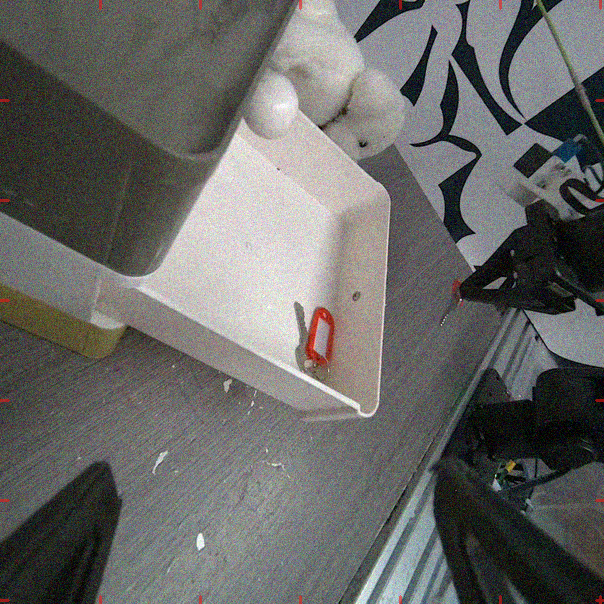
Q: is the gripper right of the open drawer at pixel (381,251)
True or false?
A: False
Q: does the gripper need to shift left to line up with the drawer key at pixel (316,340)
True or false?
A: False
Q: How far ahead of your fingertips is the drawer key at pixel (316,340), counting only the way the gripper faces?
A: 163 millimeters
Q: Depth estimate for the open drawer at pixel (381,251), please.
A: 290 millimeters
